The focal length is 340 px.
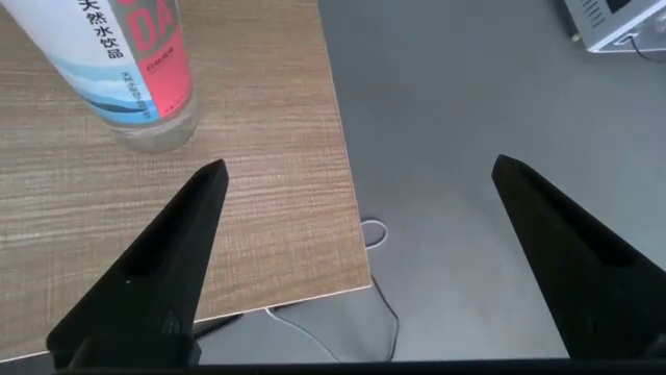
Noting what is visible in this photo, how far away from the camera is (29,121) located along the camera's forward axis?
232 mm

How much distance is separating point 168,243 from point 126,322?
0.079ft

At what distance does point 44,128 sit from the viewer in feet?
0.765

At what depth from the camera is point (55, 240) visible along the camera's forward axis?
0.710ft

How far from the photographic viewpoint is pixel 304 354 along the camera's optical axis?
102.9 centimetres

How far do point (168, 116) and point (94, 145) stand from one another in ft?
0.243

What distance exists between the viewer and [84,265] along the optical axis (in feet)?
0.712

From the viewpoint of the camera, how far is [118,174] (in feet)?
0.781

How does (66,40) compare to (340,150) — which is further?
(340,150)

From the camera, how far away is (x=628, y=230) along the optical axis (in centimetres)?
140.0

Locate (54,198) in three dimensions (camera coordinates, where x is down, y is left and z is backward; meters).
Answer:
(0.008, 0.184, -0.223)

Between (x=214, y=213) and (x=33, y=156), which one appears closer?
(x=214, y=213)

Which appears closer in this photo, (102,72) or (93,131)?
(102,72)

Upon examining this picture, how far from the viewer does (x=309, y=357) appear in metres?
1.032

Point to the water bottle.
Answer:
[124,63]

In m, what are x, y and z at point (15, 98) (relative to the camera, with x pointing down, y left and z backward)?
(-0.060, 0.219, -0.233)

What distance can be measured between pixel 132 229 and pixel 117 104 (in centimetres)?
9.1

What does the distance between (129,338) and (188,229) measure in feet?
0.111
